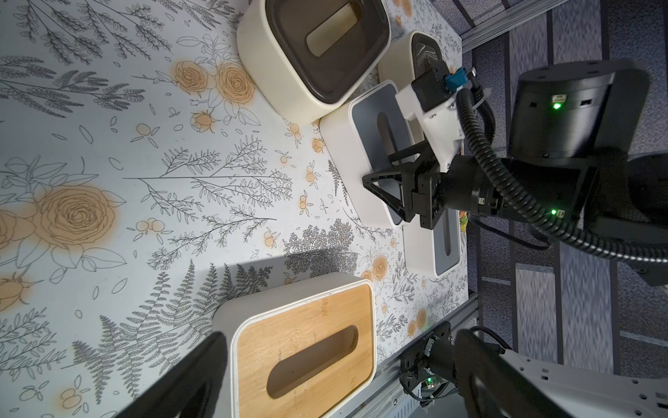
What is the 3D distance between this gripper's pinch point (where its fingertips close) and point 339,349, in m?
0.199

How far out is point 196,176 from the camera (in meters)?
0.223

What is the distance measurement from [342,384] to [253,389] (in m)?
0.111

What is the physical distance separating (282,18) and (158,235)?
211 millimetres

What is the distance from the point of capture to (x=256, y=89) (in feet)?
0.870

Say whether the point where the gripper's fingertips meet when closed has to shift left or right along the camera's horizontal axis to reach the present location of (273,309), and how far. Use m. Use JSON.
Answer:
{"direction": "left", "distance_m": 0.057}

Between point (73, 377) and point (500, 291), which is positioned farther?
point (500, 291)

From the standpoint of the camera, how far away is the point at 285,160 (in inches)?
11.28

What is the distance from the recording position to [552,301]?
0.589 m

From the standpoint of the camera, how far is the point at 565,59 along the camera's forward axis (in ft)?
1.881

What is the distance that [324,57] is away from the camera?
247 mm

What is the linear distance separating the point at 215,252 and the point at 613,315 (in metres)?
0.801

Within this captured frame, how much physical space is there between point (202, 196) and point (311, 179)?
132 mm

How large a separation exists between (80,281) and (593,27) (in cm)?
96.8

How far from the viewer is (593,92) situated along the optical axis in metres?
0.153

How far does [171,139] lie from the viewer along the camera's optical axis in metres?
0.210

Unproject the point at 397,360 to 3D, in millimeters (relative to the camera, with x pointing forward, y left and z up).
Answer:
(433, -111, -264)

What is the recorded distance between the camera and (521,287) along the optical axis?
0.634 meters

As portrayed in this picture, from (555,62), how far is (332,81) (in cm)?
68.1

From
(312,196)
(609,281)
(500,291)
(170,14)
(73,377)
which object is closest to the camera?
(73,377)

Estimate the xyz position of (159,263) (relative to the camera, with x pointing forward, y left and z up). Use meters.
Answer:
(0.202, 0.154, -0.045)

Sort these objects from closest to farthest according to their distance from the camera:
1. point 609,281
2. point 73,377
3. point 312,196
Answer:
point 73,377
point 312,196
point 609,281

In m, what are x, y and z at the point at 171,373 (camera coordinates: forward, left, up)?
(0.070, 0.049, -0.046)

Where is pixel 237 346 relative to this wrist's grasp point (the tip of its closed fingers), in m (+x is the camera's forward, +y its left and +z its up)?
(0.091, 0.079, -0.053)

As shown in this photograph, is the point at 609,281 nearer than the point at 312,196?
No

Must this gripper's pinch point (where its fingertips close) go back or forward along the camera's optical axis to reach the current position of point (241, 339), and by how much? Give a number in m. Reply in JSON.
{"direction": "forward", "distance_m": 0.094}

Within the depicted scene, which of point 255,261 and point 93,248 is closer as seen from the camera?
point 93,248
